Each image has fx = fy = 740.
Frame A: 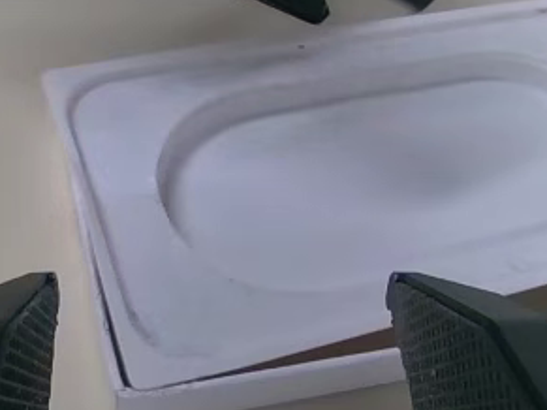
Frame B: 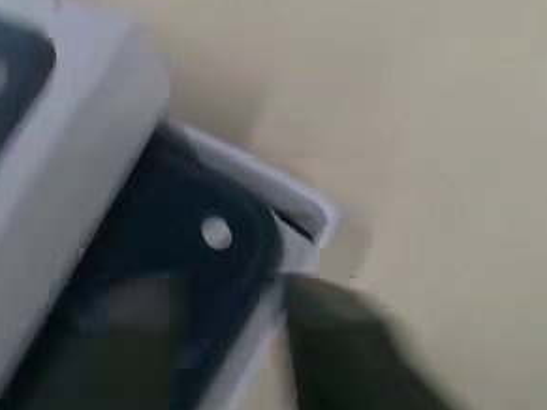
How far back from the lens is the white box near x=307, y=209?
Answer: Close to 17.6 cm.
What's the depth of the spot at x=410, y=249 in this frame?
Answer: About 18.5 cm.
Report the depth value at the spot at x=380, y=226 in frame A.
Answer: The camera is 19.8 cm from the spot at x=380, y=226 in frame A.
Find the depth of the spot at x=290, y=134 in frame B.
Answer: I'd estimate 19.5 cm.
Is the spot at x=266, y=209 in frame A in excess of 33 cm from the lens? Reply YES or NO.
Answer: NO
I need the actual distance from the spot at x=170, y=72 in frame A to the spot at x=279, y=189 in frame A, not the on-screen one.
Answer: Around 4.4 cm, point to point.
